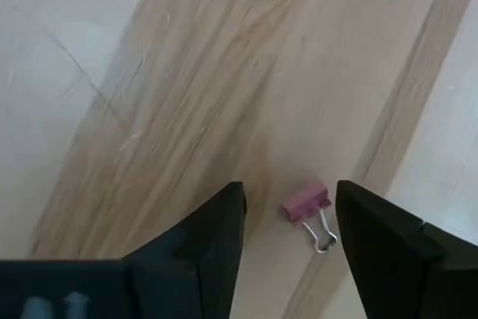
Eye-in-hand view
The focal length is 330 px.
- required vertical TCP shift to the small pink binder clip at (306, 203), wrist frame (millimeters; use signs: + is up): -3
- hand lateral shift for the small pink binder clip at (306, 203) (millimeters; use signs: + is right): 5
